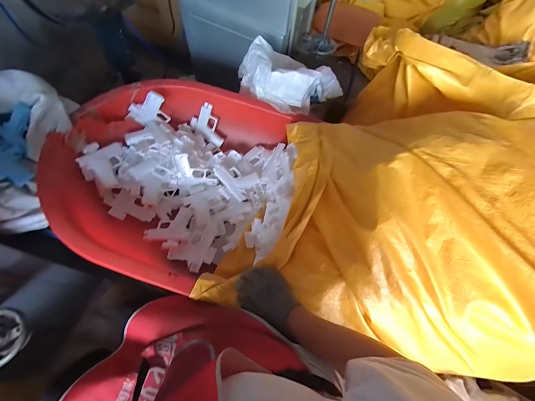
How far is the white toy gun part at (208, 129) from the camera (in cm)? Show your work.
Edge pixels: (192, 117), (223, 142)
Actual size ≈ 13.7 cm
Size in the image = √((223 − 192)² + (142 − 117)²) = 40 px
Focal length ≈ 250 px
Distance from the camera = focal length × actual size ÷ size in the image = 250 × 13.7 ÷ 40 = 85.6 cm
